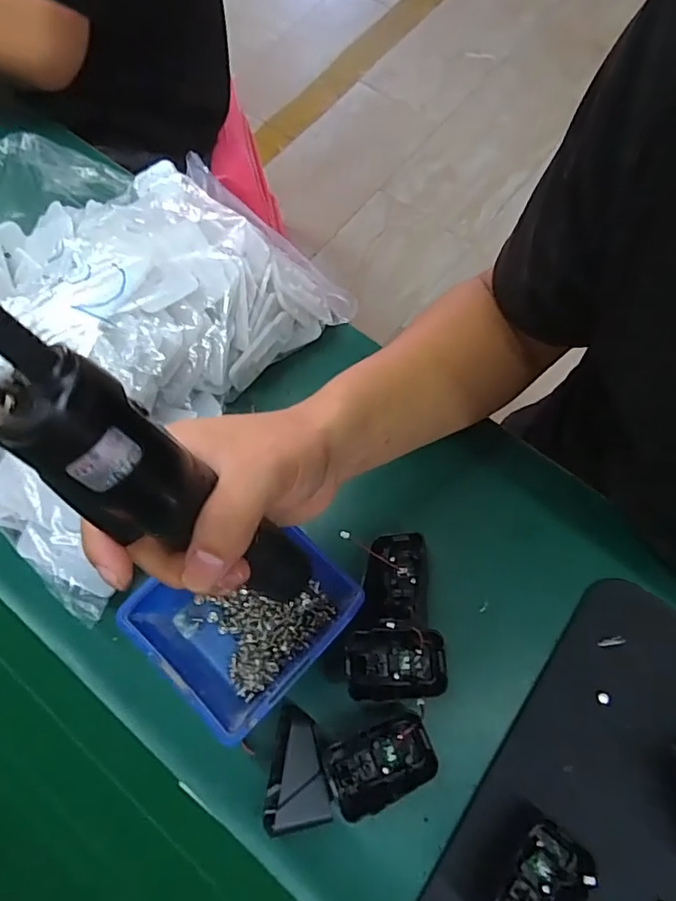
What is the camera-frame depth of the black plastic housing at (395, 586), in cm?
39.7
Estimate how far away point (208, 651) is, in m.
0.349
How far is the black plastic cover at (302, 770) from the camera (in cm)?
35.3
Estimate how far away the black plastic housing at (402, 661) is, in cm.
38.1
